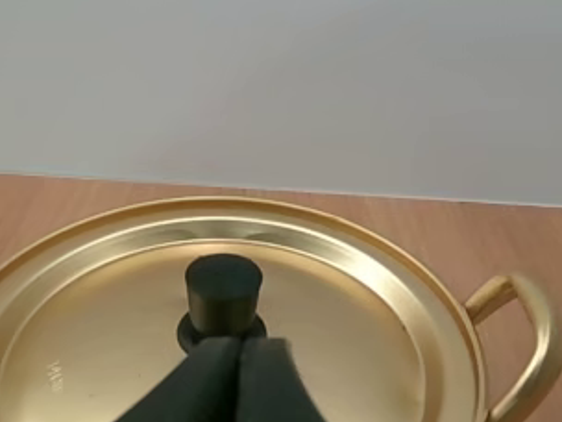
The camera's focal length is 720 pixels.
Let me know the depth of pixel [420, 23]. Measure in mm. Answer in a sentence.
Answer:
The range from the camera to pixel [420, 23] is 388mm.
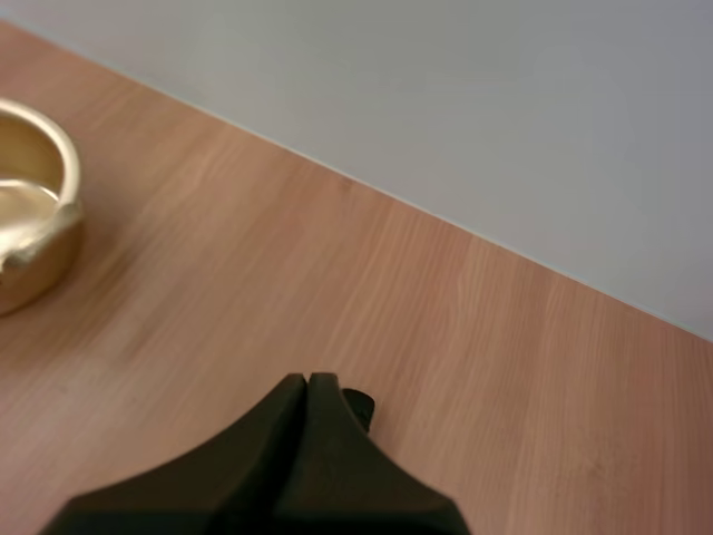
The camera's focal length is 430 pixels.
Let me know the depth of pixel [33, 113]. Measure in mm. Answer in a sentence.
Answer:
The range from the camera to pixel [33, 113] is 303mm.
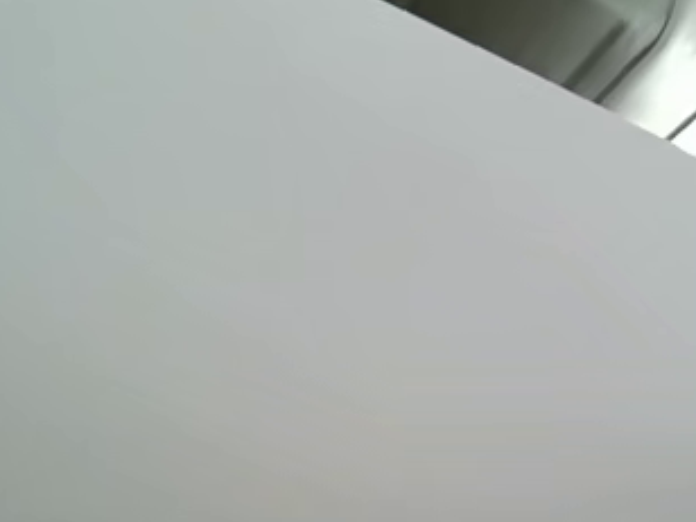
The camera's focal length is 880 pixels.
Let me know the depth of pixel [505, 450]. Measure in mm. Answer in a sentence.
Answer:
The range from the camera to pixel [505, 450] is 468mm.
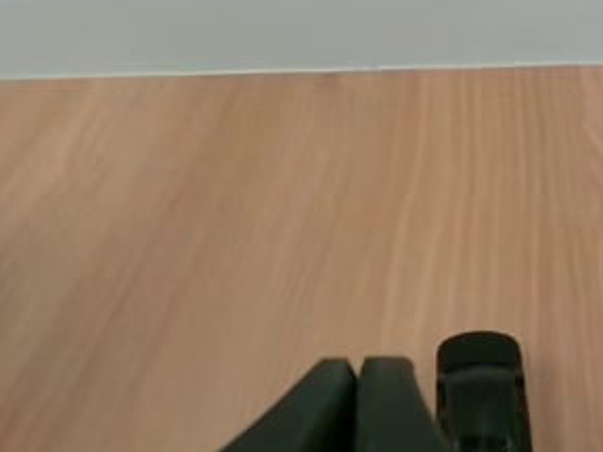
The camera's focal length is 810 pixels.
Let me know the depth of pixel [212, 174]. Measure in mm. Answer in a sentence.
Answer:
The range from the camera to pixel [212, 174] is 380mm.
